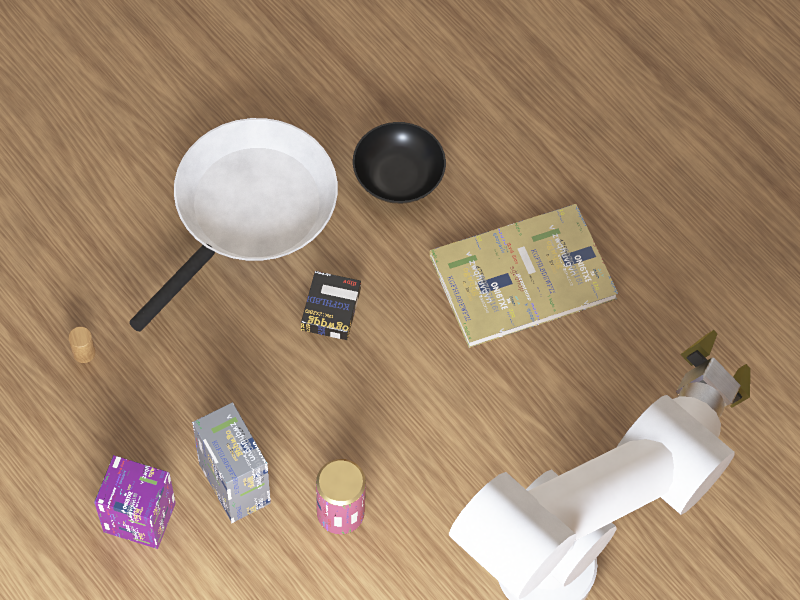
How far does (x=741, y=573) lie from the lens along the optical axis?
2.732 m

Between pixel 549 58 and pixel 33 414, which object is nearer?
pixel 33 414

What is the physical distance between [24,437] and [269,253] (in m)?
0.444

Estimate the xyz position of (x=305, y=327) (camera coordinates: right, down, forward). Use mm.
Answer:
(-136, 39, 2862)

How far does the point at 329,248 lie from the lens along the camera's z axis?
115.56 inches

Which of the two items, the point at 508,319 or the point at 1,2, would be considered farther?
the point at 1,2

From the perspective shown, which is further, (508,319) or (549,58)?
(549,58)

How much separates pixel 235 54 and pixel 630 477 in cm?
103.7

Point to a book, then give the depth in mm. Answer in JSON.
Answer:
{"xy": [523, 275], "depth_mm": 2905}

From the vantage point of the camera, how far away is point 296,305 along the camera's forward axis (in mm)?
2892

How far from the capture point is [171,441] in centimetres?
279.3

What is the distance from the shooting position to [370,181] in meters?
2.977

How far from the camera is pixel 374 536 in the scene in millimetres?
2740

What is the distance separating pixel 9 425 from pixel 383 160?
680mm

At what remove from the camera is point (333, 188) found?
115.52 inches

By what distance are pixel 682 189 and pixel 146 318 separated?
82.7 cm

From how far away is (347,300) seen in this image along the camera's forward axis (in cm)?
286.6

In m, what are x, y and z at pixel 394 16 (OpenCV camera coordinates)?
(-0.009, -0.443, 3.120)
